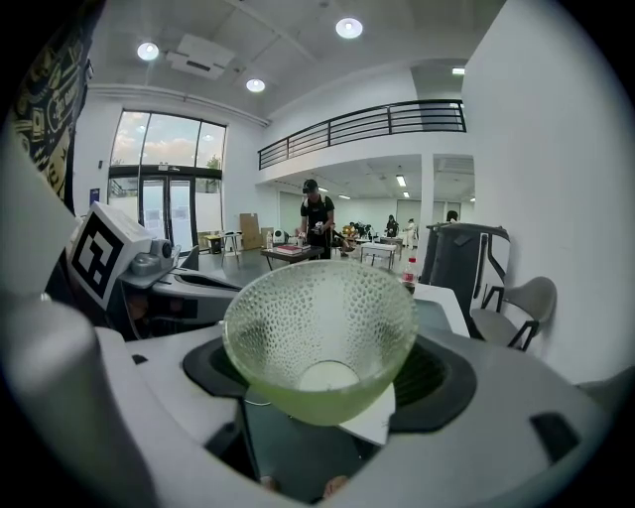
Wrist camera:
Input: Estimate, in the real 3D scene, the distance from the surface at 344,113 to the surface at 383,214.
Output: 407 centimetres
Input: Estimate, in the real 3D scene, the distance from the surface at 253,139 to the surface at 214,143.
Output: 142 centimetres
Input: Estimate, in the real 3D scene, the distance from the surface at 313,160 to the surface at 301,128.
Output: 130 centimetres
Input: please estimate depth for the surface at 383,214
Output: 590 centimetres
